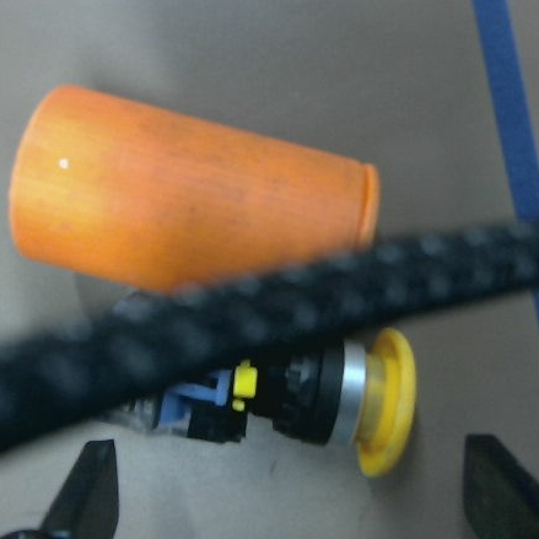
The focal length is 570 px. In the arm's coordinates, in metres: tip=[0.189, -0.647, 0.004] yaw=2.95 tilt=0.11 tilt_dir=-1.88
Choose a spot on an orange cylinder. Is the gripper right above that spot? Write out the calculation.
Orange cylinder: pixel (141, 195)
Where the gripper would land: (282, 434)
Offset right in the picture ≈ -0.033 m
Offset up in the picture ≈ 0.069 m
Picture right, in the arm's axes = (cos(yaw), sin(yaw)) = (cos(2.95), sin(2.95)) = (-0.982, 0.190)
Picture up, in the arm's axes = (-sin(yaw), cos(yaw)) = (-0.190, -0.982)
Move = offset right × picture right + offset up × picture up = -0.033 × (-0.982, 0.190) + 0.069 × (-0.190, -0.982) = (0.019, -0.074) m
New position = tip + move = (0.189, -0.647) + (0.019, -0.074) = (0.208, -0.721) m
Distance to move = √(0.019² + (-0.074)²) = 0.076 m
Lined up (within 0.02 m)? 0.076 ≥ 0.02, so no
